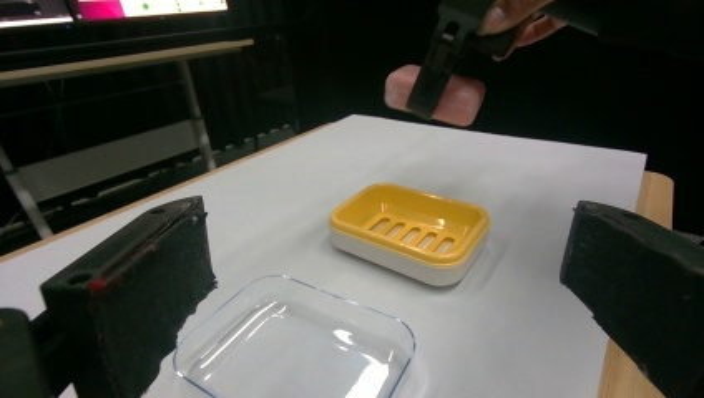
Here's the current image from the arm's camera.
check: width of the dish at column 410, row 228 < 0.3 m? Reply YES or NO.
YES
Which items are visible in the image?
A yellow and white slotted dish, a clear container, a pinkish bar, dark gripper jaws, a hand, tables and part of a screen.
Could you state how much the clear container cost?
The price of the clear container cannot be determined from the photo.
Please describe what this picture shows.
A pinkish bar is held by a dark gripping tool above a white-covered table, on which a yellow and white slotted dish and a clear container rest between two dark gripper jaws.
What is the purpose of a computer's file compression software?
It reduces the size of files so that they take up less storage space and can be transferred more quickly.
